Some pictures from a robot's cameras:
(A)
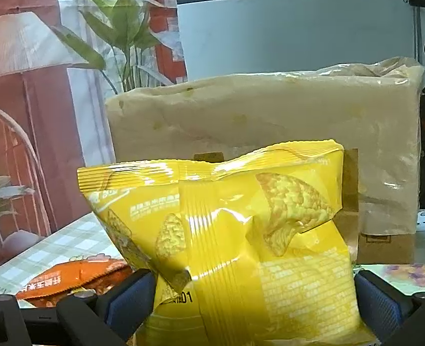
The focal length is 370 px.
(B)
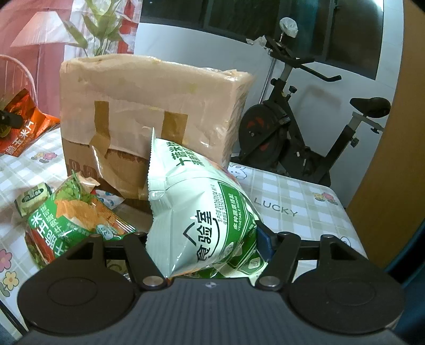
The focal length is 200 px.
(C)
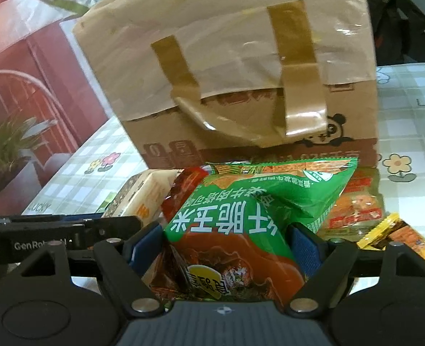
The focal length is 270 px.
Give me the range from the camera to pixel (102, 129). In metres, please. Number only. 0.632
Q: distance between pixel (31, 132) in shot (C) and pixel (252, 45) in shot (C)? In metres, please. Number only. 0.573
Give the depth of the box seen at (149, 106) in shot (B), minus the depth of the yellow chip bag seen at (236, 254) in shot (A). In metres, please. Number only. 0.099
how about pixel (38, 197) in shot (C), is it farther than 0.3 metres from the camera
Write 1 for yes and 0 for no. 1
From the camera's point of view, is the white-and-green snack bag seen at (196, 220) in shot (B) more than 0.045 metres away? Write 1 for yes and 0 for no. 1
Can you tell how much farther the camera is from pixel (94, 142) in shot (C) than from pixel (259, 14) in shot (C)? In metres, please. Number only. 0.411
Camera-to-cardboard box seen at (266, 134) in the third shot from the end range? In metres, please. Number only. 0.293
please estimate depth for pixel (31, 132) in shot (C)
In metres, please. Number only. 0.533
